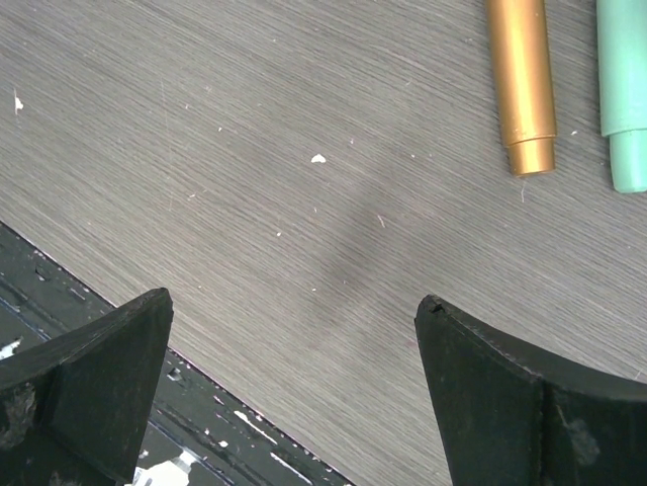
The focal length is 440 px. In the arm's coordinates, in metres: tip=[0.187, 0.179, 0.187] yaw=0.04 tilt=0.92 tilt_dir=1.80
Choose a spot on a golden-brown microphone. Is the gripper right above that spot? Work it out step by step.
Golden-brown microphone: pixel (533, 85)
Going straight down, the gripper lands at: (352, 277)
Error right in the picture ≈ 0.115 m
Error up in the picture ≈ 0.119 m
Picture right, in the arm's axes = (cos(yaw), sin(yaw)) = (cos(0.04), sin(0.04)) = (0.999, 0.040)
Picture up, in the arm's axes = (-sin(yaw), cos(yaw)) = (-0.040, 0.999)
Move = error right · picture right + error up · picture up = 0.115 · (0.999, 0.040) + 0.119 · (-0.040, 0.999) = (0.110, 0.123) m
Goal = tip + move = (0.187, 0.179) + (0.110, 0.123) = (0.297, 0.302) m
Distance to move = √(0.110² + 0.123²) = 0.165 m
Lined up (within 0.02 m)? 0.165 ≥ 0.02, so no
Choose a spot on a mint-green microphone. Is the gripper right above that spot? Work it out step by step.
Mint-green microphone: pixel (643, 108)
Going straight down, the gripper lands at: (352, 277)
Error right in the picture ≈ 0.172 m
Error up in the picture ≈ 0.100 m
Picture right, in the arm's axes = (cos(yaw), sin(yaw)) = (cos(0.04), sin(0.04)) = (0.999, 0.040)
Picture up, in the arm's axes = (-sin(yaw), cos(yaw)) = (-0.040, 0.999)
Move = error right · picture right + error up · picture up = 0.172 · (0.999, 0.040) + 0.100 · (-0.040, 0.999) = (0.168, 0.107) m
Goal = tip + move = (0.187, 0.179) + (0.168, 0.107) = (0.355, 0.286) m
Distance to move = √(0.168² + 0.107²) = 0.199 m
Lined up (within 0.02 m)? 0.199 ≥ 0.02, so no
